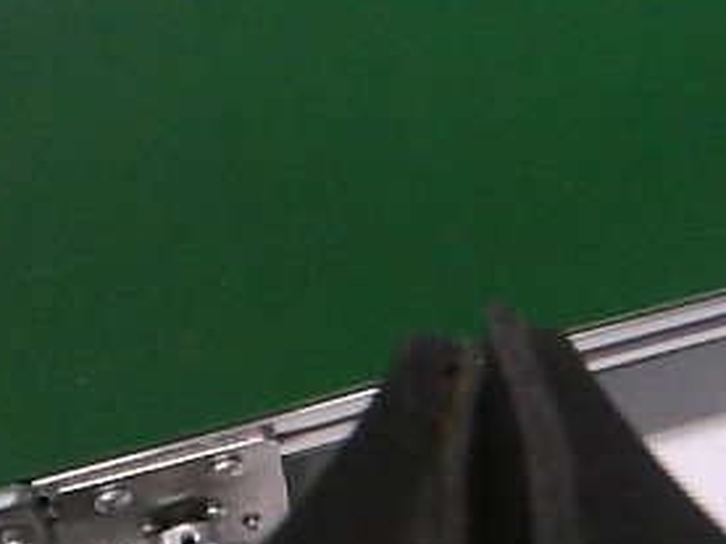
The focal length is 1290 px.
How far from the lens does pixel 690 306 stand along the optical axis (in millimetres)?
303

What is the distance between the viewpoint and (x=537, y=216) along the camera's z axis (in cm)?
31.5

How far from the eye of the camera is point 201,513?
0.31 meters

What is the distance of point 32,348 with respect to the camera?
1.001 feet

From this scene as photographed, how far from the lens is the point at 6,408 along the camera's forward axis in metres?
0.30

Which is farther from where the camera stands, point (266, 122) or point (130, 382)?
point (266, 122)

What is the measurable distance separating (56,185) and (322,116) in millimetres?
68

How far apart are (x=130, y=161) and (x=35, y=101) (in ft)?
0.11

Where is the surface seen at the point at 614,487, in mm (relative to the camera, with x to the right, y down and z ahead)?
(16, 14, 85)

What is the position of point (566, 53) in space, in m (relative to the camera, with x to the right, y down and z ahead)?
(0.055, -0.058, 0.340)

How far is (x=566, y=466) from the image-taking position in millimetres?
88

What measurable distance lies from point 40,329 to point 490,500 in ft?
0.71

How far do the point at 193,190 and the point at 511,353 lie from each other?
224mm

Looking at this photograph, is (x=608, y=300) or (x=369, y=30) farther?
(x=369, y=30)

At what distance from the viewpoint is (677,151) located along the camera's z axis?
0.32 m

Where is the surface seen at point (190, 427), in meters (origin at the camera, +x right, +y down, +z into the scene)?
(-0.037, 0.033, 0.293)

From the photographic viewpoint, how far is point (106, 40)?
0.35 metres

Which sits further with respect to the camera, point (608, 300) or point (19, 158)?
point (19, 158)

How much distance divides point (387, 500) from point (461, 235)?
231 mm

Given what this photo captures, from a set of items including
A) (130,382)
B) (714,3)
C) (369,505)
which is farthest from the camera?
(714,3)

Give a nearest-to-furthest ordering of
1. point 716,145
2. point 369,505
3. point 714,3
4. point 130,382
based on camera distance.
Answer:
point 369,505
point 130,382
point 716,145
point 714,3

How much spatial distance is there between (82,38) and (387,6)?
0.08 meters

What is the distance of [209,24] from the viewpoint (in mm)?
352
